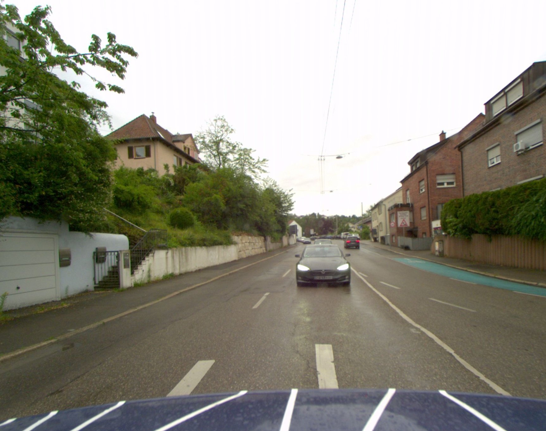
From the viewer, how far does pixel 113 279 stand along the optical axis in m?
11.5

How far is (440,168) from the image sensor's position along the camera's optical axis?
89.8 ft

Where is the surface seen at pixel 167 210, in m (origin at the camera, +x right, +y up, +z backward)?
(-7.53, 0.25, -21.82)

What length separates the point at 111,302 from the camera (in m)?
9.32

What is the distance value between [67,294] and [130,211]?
7.03m

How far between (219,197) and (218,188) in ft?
8.97

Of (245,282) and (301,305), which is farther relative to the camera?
(245,282)

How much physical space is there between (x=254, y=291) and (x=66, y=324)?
17.6 feet

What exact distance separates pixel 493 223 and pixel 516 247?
1471mm

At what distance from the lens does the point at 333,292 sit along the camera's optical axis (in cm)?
898

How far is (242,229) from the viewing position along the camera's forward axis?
3053 centimetres

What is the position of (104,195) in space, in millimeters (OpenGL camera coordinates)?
(-5591, 632, -10299)

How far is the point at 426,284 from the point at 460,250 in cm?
949

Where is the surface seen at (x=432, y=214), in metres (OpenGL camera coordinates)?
(15.64, 0.10, -27.09)

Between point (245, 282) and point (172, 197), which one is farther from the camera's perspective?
point (172, 197)

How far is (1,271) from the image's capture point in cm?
809

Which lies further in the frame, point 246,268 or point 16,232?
point 246,268

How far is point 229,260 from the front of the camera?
2233 cm

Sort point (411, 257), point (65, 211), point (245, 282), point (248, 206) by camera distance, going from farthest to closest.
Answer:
1. point (248, 206)
2. point (411, 257)
3. point (245, 282)
4. point (65, 211)

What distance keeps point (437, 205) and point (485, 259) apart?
44.5 feet

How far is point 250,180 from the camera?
30.3m

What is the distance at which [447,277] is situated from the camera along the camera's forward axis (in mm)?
11965

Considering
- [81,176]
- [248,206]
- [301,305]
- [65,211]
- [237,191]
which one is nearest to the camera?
[301,305]
